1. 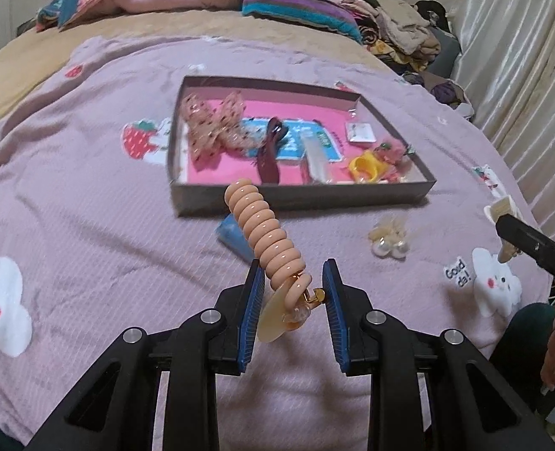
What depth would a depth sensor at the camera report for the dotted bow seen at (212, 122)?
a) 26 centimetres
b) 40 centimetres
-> a
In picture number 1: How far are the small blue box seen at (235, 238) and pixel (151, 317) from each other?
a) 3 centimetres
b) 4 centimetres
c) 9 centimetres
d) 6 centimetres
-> c
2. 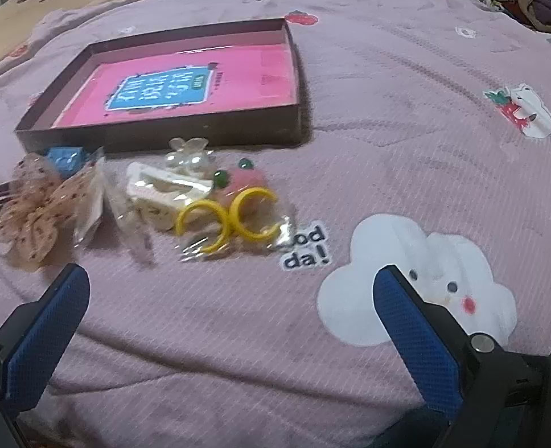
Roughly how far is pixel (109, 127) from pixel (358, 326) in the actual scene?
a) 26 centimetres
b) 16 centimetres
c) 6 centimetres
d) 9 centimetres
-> a
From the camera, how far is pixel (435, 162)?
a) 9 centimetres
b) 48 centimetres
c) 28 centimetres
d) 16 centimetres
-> c
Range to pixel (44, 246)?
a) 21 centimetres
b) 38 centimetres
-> a
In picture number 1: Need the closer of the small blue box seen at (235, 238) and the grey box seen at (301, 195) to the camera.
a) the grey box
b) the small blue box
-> b
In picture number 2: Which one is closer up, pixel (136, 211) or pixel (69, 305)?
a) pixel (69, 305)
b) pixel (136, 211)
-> a
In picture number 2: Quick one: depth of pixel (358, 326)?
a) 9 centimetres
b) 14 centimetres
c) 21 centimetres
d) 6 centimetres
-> c
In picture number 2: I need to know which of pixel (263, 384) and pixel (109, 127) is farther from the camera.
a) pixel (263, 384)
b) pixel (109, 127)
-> b
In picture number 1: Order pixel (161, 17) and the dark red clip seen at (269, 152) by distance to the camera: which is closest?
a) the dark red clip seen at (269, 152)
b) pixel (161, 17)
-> a
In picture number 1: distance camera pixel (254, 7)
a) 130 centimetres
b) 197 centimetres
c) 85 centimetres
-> c
